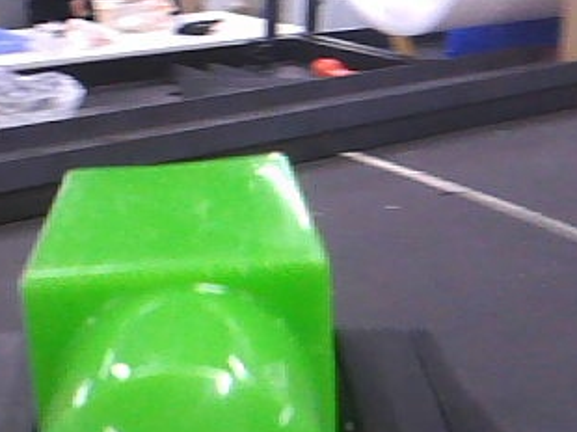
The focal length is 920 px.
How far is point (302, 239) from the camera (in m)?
0.103
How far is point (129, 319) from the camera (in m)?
0.094
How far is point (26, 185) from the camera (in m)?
1.101
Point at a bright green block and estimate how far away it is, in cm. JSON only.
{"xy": [175, 285], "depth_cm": 9.7}
